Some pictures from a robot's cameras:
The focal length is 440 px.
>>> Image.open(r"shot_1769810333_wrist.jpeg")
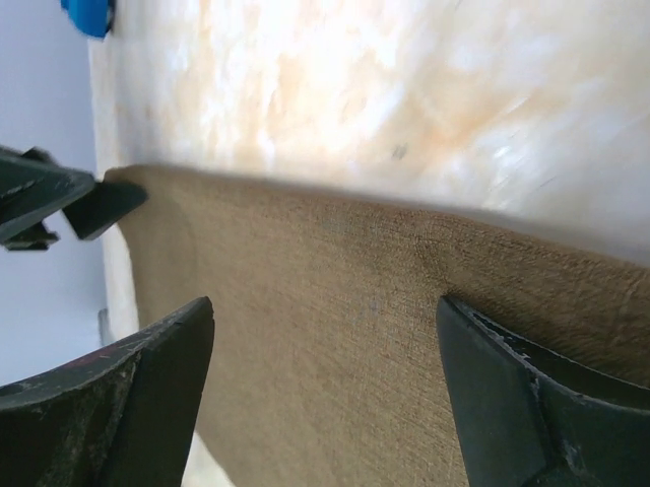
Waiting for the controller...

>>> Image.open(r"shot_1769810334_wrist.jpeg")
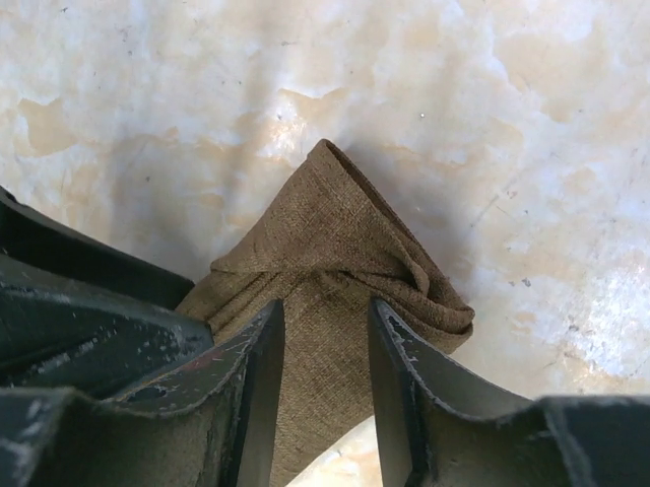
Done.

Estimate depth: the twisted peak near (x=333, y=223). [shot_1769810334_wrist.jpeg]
Approximately 155 mm
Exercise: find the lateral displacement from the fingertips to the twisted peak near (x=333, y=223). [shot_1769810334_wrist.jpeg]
Right 3 mm
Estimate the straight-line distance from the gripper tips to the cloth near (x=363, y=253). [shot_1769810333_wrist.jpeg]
Approximately 36 mm
